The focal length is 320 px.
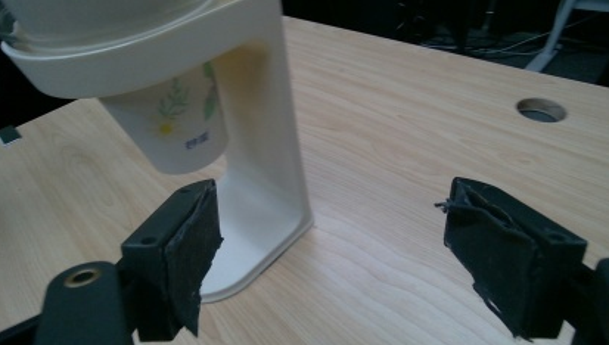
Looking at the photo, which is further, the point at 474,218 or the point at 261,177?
the point at 261,177

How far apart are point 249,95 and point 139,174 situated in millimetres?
218

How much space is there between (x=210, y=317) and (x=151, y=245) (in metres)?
0.20

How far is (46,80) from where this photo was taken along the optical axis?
127 millimetres

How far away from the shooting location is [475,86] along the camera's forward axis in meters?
0.41

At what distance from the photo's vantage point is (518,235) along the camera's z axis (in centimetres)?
6.9

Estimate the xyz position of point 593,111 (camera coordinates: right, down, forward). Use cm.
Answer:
(31.9, -6.8, 35.1)

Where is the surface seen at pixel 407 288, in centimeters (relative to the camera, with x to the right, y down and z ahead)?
(7.5, 8.5, 23.3)

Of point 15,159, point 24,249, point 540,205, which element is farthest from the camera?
point 15,159

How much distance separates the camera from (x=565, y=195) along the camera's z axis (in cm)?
27.6

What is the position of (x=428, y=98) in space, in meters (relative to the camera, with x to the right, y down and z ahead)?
(0.156, -0.094, 0.402)

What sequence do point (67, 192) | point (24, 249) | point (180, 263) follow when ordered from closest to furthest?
point (180, 263), point (24, 249), point (67, 192)

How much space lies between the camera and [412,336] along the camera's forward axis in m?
0.21

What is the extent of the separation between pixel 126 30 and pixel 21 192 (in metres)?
0.35

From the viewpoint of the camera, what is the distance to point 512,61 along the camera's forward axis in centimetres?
160.1

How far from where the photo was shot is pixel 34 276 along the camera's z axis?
0.27 metres

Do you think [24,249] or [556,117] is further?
[556,117]

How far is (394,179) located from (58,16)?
0.889ft

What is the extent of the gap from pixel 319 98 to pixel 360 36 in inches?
8.09

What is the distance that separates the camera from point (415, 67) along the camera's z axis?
0.46m

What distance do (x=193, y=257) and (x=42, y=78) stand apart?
0.11m

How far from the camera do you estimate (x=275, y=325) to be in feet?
0.74

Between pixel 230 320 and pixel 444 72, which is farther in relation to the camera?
pixel 444 72
